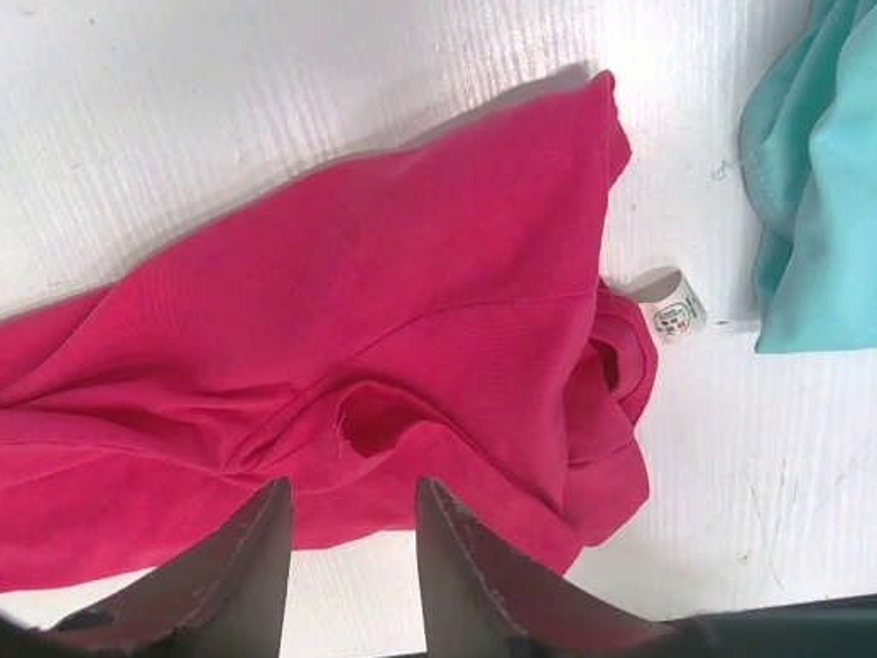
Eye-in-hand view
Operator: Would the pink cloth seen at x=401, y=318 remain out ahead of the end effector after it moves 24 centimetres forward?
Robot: No
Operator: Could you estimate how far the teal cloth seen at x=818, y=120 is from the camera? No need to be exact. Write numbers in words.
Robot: Twenty-one centimetres
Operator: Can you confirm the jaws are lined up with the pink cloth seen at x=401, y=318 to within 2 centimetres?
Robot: No
